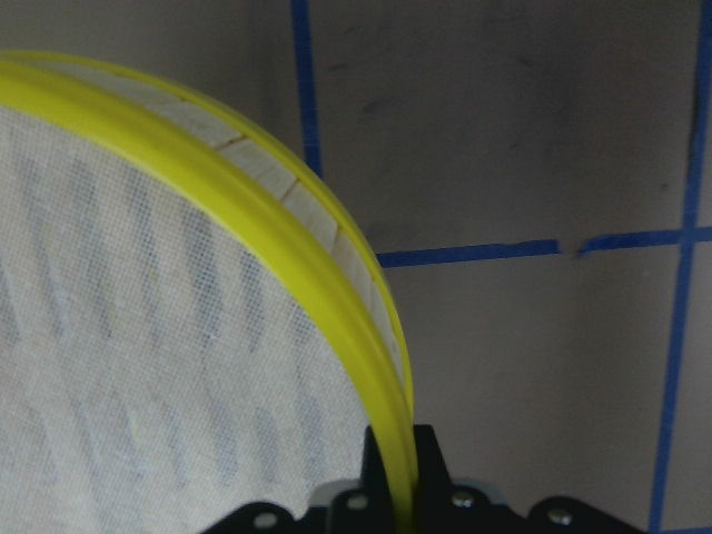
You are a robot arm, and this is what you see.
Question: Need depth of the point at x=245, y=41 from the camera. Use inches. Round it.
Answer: 12 in

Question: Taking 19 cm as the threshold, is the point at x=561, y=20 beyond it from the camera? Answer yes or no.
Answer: yes

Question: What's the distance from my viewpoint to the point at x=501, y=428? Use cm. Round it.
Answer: 37 cm

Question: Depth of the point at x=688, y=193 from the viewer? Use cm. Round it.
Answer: 32 cm

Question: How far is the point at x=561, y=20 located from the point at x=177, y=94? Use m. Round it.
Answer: 0.25 m

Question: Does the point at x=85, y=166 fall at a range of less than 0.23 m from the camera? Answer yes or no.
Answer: yes

